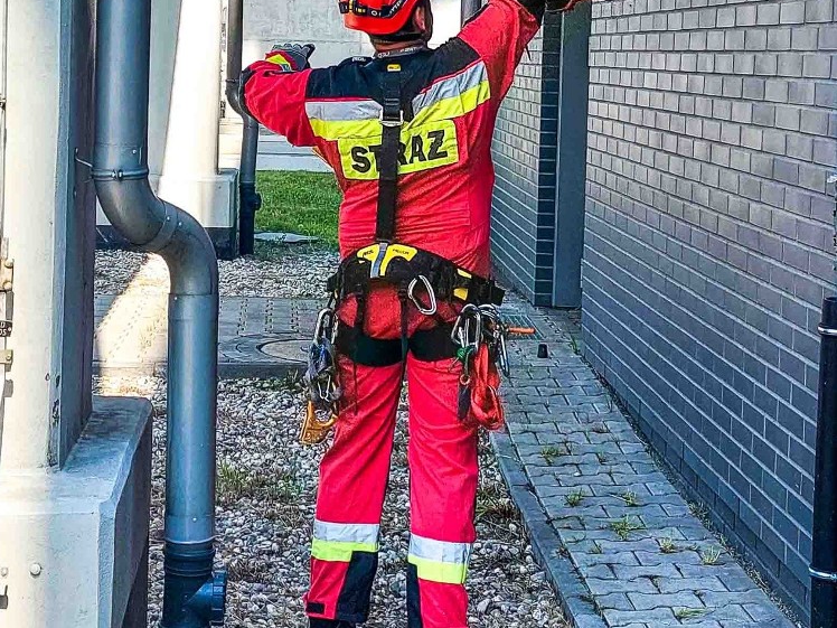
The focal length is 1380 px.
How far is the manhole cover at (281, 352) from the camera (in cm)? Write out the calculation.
Edges: (260, 349), (309, 349)
True span ≈ 30.3 cm
Span in the image = 309 - 260 = 49 px
Distance from the camera = focal length × true span / span in the image = 1380 × 30.3 / 49 = 853.3 cm
